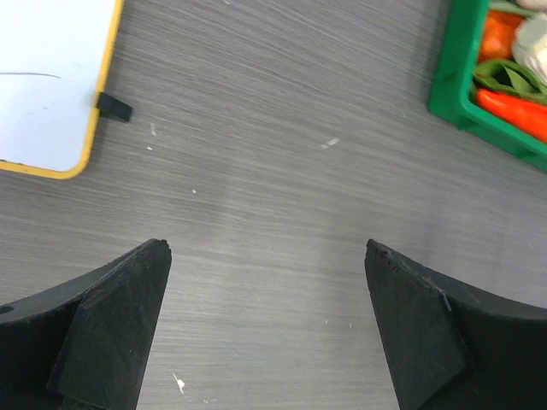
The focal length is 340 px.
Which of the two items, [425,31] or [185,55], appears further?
[425,31]

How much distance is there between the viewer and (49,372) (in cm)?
6.8

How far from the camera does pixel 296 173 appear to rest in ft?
1.18

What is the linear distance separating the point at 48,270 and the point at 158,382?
14.4cm

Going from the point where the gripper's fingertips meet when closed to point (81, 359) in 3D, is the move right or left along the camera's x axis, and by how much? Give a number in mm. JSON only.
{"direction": "left", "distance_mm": 43}

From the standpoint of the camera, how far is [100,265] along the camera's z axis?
0.29 m

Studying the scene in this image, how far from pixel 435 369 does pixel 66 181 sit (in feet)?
0.98

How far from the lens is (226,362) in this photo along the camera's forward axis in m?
0.34

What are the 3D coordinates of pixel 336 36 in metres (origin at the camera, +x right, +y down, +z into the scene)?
(0.069, -0.190, 0.371)

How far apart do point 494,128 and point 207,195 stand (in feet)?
1.11

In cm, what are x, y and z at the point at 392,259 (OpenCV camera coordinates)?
(4.2, 1.8, 11.8)

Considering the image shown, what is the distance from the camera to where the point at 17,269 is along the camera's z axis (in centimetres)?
27.0

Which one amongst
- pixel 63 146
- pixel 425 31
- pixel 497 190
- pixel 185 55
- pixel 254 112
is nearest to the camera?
pixel 63 146

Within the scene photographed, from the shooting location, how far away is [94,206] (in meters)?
0.29

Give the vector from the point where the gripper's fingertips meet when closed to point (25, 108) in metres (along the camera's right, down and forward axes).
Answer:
(-0.167, -0.086, 0.077)

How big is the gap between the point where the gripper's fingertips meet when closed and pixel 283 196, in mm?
209

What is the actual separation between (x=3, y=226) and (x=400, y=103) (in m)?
0.42

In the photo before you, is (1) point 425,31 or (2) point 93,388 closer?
(2) point 93,388

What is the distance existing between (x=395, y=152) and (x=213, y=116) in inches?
8.86

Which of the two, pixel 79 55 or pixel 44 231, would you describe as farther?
pixel 44 231

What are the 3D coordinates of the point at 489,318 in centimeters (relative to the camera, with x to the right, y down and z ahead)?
(4.3, 2.2, 6.6)

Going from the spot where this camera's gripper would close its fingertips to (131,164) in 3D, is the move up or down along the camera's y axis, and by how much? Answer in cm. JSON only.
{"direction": "up", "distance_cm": 5.6}

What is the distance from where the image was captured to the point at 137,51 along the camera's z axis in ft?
0.97

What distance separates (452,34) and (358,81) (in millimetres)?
142

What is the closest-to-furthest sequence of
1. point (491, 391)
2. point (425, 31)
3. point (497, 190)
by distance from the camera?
point (491, 391), point (425, 31), point (497, 190)

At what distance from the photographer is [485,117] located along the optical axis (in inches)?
14.89

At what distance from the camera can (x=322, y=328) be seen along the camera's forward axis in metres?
0.38
